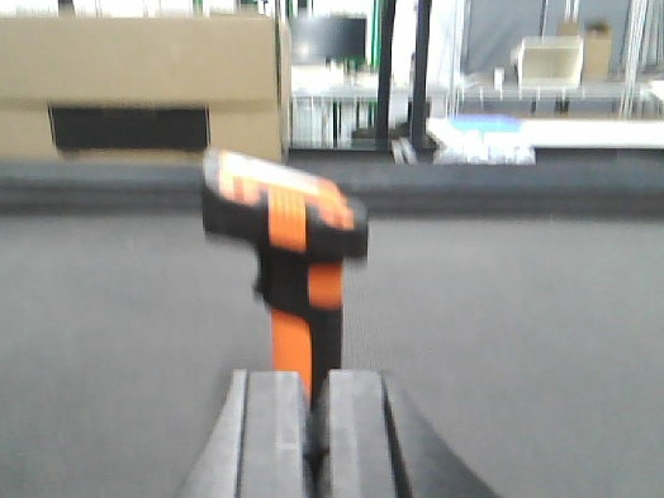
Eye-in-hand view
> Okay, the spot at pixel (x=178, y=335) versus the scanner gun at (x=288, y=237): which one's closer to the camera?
scanner gun at (x=288, y=237)
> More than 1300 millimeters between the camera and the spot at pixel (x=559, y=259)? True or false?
false
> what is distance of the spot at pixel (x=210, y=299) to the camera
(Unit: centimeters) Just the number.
64.2
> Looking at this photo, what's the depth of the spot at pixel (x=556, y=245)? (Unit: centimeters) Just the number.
82.2
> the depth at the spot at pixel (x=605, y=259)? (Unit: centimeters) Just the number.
78.2
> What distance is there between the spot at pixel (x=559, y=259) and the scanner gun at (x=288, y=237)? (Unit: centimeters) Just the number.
53.0
